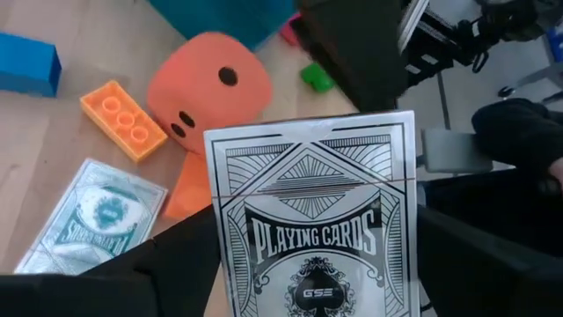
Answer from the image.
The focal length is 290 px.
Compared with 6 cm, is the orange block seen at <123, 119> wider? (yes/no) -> No
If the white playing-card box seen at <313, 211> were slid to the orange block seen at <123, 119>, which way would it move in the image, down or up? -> Up
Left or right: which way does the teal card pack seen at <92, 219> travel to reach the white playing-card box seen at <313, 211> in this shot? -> Right
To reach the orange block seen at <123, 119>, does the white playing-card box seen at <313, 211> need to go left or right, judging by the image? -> Left
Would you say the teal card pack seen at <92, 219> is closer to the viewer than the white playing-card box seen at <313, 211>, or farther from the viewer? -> Farther
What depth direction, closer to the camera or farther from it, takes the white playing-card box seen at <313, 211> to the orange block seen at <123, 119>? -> Farther
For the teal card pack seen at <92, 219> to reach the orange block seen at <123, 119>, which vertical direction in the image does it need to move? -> Up
